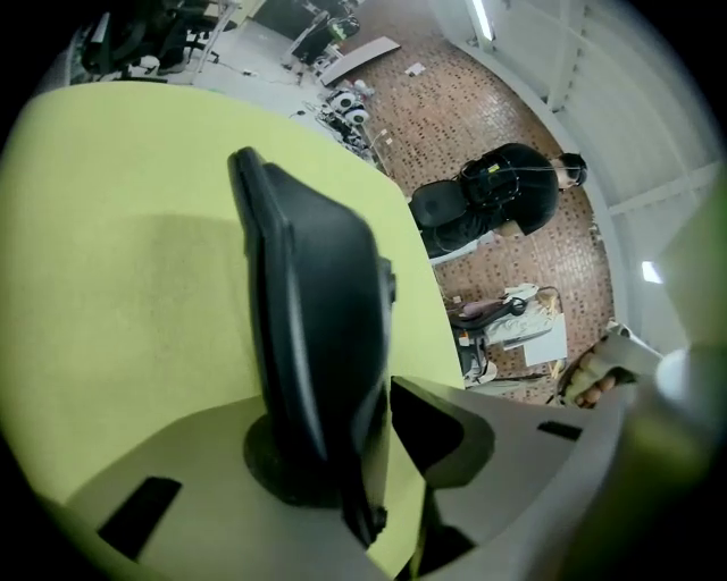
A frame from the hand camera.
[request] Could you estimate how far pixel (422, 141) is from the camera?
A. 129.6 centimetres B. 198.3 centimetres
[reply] B
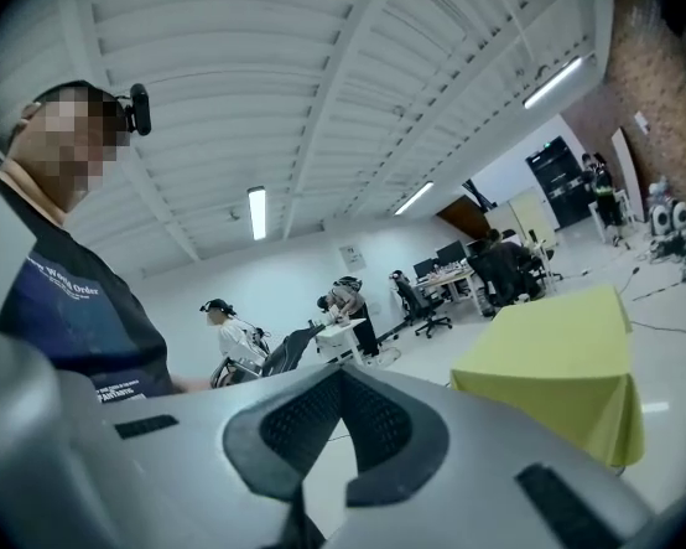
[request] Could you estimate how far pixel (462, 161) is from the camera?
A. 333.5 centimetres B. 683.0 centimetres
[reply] A
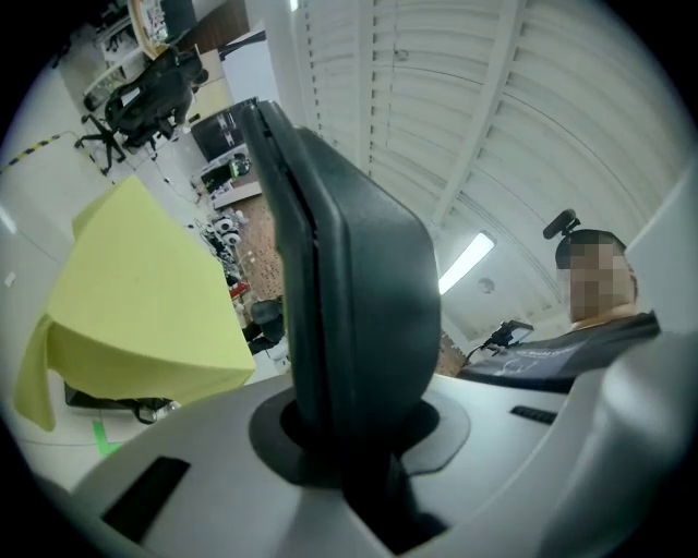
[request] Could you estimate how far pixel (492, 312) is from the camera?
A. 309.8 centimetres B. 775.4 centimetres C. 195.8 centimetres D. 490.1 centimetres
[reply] C
